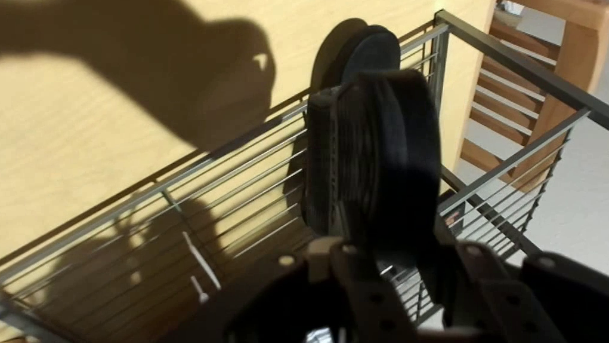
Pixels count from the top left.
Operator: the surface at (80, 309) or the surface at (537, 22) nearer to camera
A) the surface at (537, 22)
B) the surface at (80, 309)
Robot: B
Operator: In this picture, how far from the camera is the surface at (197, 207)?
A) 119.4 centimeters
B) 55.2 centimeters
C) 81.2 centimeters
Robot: B
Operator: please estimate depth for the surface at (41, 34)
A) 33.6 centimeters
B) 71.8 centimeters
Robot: A
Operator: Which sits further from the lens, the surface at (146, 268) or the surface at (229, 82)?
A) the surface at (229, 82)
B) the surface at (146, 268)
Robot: B
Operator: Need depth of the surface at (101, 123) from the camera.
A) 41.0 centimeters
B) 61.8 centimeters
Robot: A
